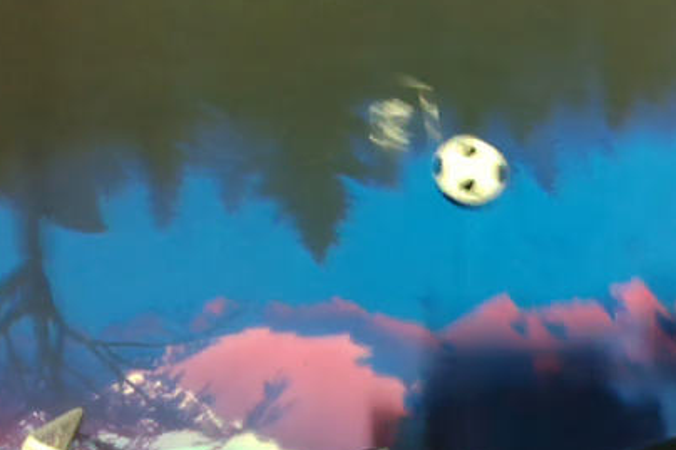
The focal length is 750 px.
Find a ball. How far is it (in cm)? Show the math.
Position in the image: (472, 171)
Opposite edges: (445, 195), (493, 147)
Span in the image = √((493 − 445)² + (195 − 147)²) = 68 px
Physical span ≈ 3.6 cm
Distance = focal length × physical span ÷ span in the image = 750 × 3.6 ÷ 68 = 39.7 cm
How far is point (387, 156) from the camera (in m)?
0.423
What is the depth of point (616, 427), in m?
0.433
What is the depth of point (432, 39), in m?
0.421
